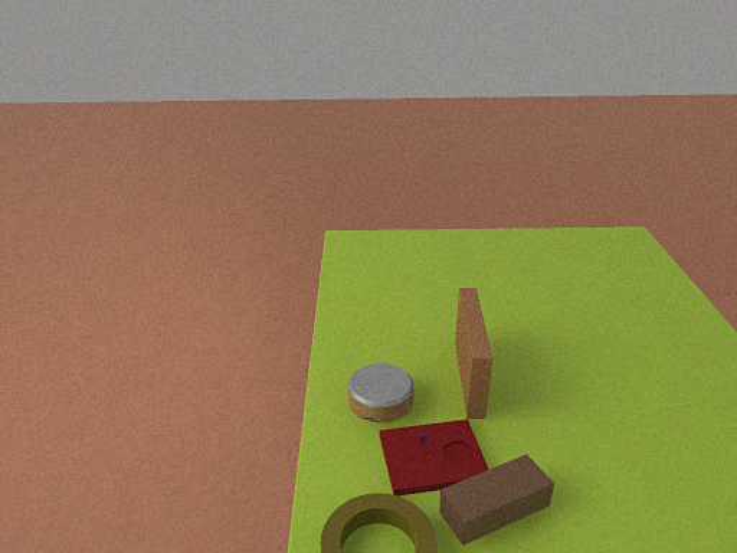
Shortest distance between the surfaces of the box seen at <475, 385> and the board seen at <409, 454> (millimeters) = 10 millimeters
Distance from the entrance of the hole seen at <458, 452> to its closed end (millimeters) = 5 millimeters
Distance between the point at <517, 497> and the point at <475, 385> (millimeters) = 155 millimeters
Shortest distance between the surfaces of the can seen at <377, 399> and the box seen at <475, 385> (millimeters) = 67 millimeters
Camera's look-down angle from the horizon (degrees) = 31°
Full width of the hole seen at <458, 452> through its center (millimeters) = 37 millimeters
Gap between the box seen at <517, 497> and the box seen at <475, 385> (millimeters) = 96 millimeters
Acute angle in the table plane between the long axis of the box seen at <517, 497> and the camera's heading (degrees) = 65°
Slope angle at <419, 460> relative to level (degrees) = 0°
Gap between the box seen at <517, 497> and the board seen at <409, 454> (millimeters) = 8 millimeters
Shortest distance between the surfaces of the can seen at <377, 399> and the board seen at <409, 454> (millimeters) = 17 millimeters
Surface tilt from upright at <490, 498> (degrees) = 90°
